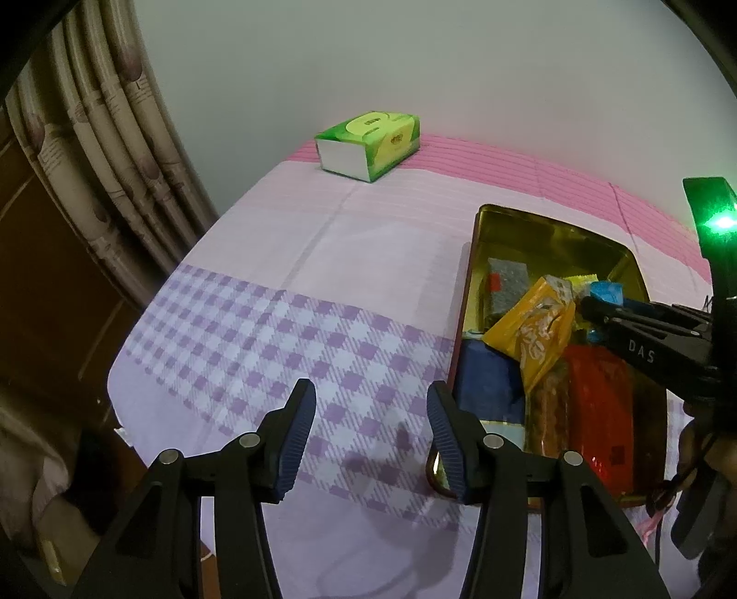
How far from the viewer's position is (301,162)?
0.415 m

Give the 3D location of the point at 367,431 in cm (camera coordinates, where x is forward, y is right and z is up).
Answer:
(18.0, -0.1, -8.1)

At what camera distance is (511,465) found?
0.206 feet

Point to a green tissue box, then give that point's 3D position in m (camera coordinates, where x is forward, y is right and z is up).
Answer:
(369, 145), at (0.310, 0.000, 0.206)

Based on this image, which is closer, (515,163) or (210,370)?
(210,370)

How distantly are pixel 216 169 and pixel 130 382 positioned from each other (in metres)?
0.734

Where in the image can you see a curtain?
(106, 138)

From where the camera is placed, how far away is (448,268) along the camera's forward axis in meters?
0.254

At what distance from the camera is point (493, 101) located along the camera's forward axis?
336 mm

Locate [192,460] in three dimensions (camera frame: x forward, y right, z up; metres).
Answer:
(0.066, -0.055, -0.046)

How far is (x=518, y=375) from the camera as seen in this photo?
0.175 metres

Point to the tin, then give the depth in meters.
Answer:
(553, 231), 0.222 meters

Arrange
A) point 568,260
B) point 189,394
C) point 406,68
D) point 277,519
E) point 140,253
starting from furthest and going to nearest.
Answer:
1. point 140,253
2. point 406,68
3. point 568,260
4. point 189,394
5. point 277,519

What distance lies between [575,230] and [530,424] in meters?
0.184

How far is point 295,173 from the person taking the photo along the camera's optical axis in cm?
39.5

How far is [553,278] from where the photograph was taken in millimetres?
208

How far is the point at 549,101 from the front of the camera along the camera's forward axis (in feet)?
0.945

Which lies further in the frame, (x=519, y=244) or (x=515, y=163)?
(x=515, y=163)

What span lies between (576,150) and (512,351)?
421 millimetres

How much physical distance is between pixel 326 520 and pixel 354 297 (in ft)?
0.583
